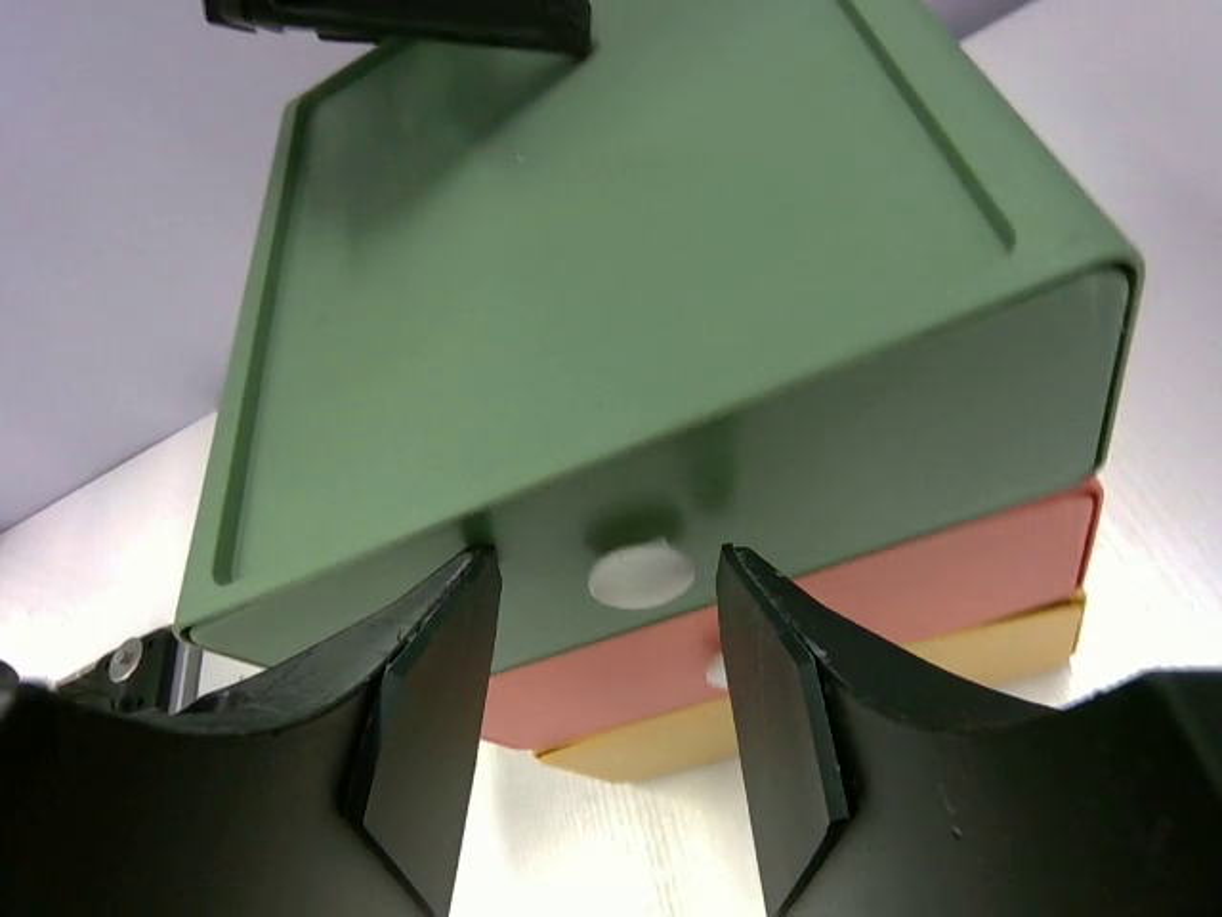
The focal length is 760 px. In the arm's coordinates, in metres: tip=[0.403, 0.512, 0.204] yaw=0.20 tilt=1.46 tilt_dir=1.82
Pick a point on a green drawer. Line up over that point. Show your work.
Green drawer: at (749, 277)
Spot straight below the gripper: (604, 560)
Offset right in the image ~ 0.040 m
Offset up in the image ~ 0.037 m
Image right, in the arm's axes = (cos(yaw), sin(yaw)) = (cos(0.20), sin(0.20)) = (0.980, 0.199)
Image up, in the arm's axes = (-sin(yaw), cos(yaw)) = (-0.199, 0.980)
Move = offset right * image right + offset up * image up = 0.040 * (0.980, 0.199) + 0.037 * (-0.199, 0.980) = (0.032, 0.044) m
Target = tip + move = (0.403, 0.512) + (0.032, 0.044) = (0.435, 0.556) m
Length of the move = sqrt(0.032**2 + 0.044**2) = 0.054 m
Lined up to begin with (within 0.02 m)? 0.054 >= 0.02, so no
